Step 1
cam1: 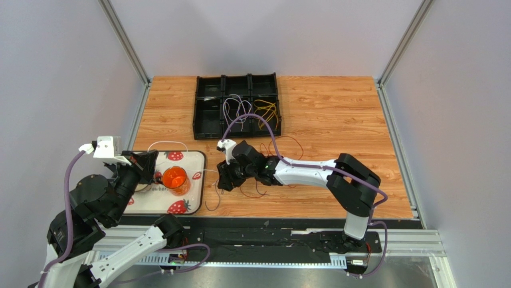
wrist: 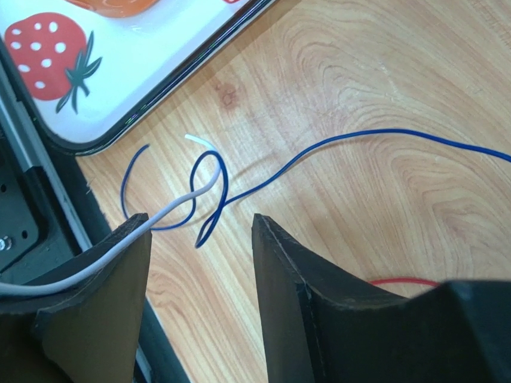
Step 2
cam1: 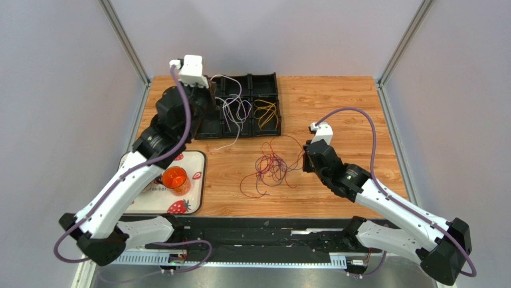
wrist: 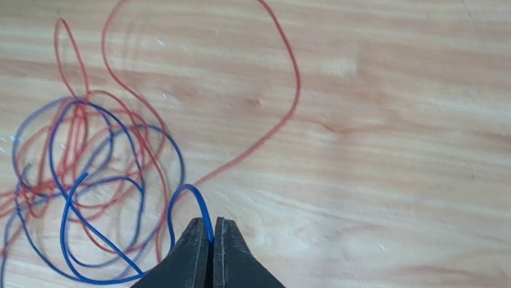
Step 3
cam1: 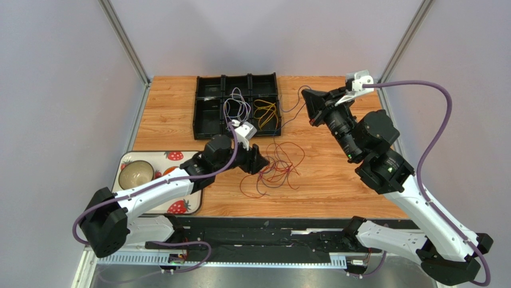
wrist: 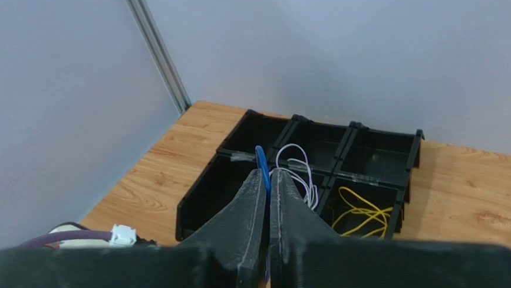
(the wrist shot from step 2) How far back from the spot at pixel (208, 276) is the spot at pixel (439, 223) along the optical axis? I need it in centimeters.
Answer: 20.3 cm
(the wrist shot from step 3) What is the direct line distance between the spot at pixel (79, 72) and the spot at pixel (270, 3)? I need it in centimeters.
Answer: 44.1 cm
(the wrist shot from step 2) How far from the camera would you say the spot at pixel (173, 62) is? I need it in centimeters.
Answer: 32.4 cm
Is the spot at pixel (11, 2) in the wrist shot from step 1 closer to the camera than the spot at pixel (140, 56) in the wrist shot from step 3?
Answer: yes
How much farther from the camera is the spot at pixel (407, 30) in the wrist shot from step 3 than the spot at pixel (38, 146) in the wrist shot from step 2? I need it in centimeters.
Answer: 30.0 cm
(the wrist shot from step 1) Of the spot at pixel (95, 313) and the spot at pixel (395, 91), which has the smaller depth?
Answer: the spot at pixel (95, 313)
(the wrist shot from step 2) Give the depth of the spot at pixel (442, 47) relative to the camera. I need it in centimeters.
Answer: 32.3 cm
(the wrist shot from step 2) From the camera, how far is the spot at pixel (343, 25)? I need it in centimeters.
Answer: 32.7 cm
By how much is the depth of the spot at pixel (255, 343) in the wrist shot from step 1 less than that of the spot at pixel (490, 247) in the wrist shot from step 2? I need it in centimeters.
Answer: 7.5 cm
